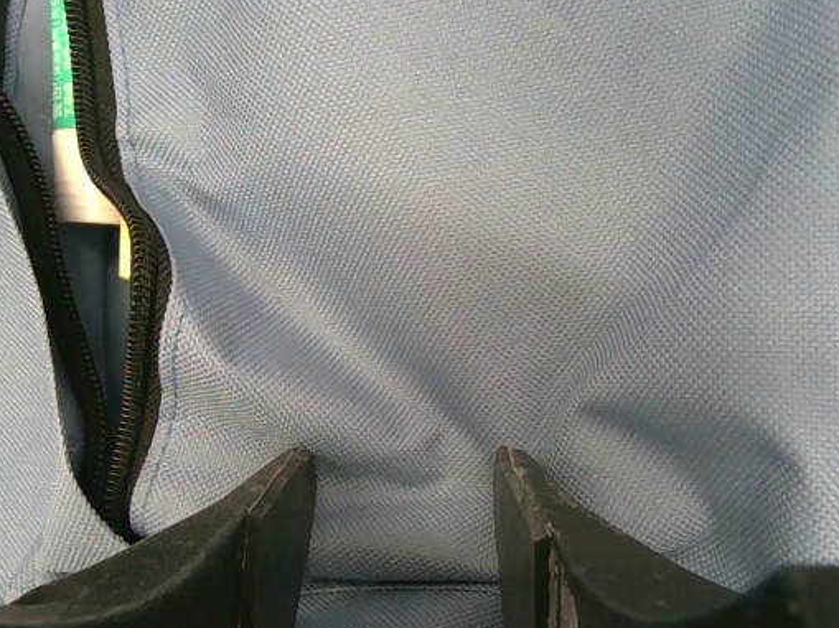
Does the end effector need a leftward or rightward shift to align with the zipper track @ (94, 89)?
left
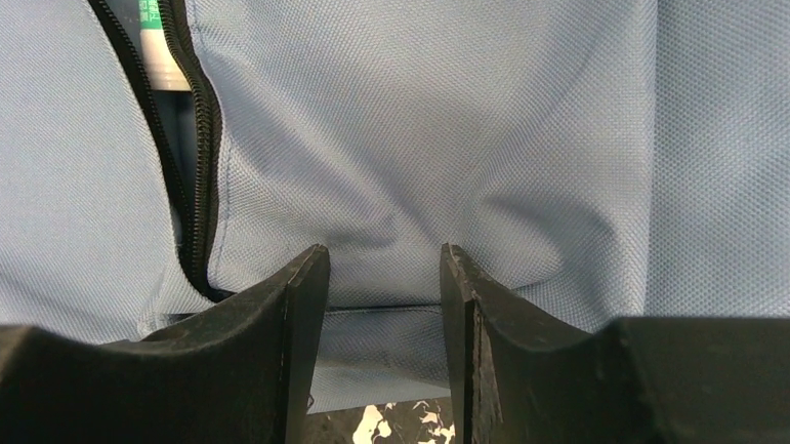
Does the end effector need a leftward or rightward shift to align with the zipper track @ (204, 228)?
left
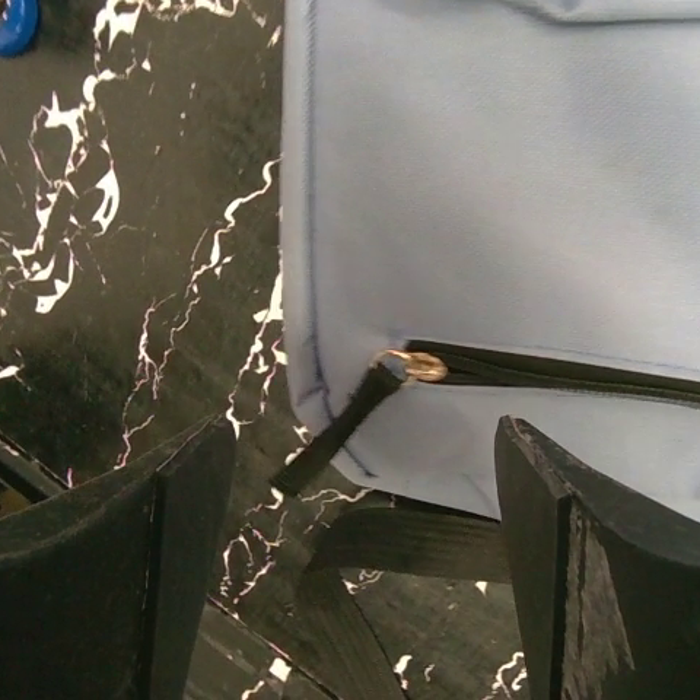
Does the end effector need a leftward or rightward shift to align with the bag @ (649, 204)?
right
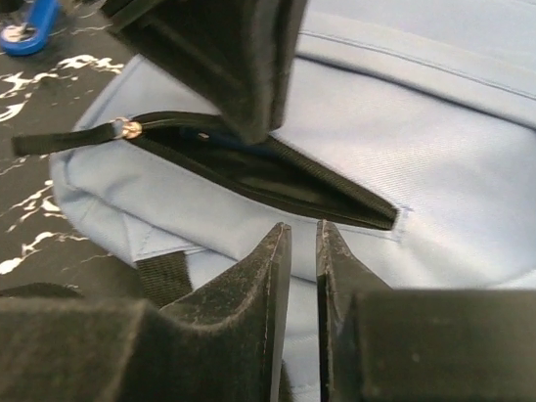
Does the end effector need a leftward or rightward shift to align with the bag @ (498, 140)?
right
